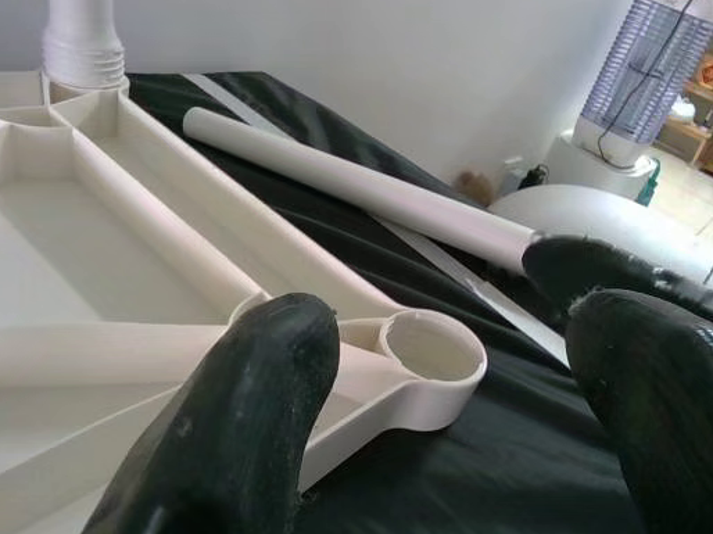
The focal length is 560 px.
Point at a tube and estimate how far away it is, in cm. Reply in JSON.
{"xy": [475, 230], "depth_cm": 36.9}
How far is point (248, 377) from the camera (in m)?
0.07
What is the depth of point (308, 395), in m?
0.08
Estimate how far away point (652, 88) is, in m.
1.12
